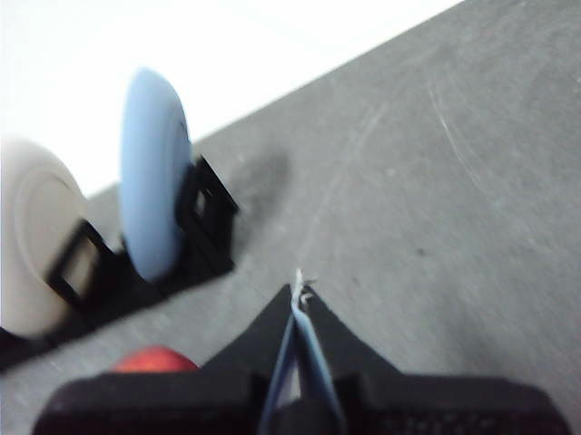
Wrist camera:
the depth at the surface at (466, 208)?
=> Depth: 31.7 centimeters.
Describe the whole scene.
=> A tilted view shows a grey surface with a white background beyond it. On the left, a pale blue disc-shaped item and a cream or white one stand upright in a black rack, with a rounded red object nearer the camera. Dark gripper parts with a pale blue tip are at the bottom edge.
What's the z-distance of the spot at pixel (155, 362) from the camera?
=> The spot at pixel (155, 362) sits about 25.0 centimeters away.
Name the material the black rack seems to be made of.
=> Probably black plastic
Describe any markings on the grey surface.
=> The grey surface has faint, pale scratch-like streaks and a few small dark specks.
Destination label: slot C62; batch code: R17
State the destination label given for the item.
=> The destination label is slot C62.
